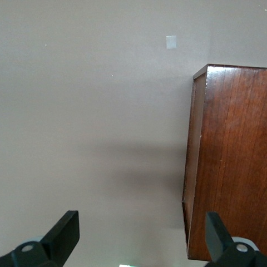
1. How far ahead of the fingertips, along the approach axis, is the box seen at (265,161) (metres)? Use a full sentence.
Ignoring sideways offset, the box seen at (265,161) is ahead of the fingertips along the gripper's axis by 0.186 m.
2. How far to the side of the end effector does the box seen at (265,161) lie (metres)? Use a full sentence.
Compared with the fingertips, the box seen at (265,161) sits off to the side by 0.189 m right.
